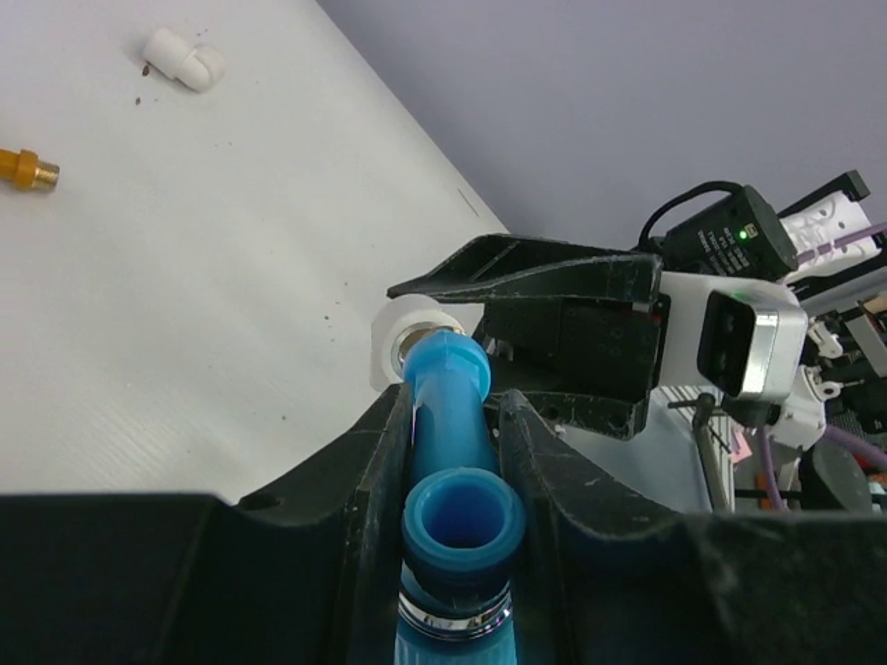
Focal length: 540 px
Would a 7.5 cm slot accommodate the white elbow fitting at [198, 65] widthwise? Return a boolean.

True

The white elbow fitting at [198, 65] is how far from the camera?

Approx. 50.0 cm

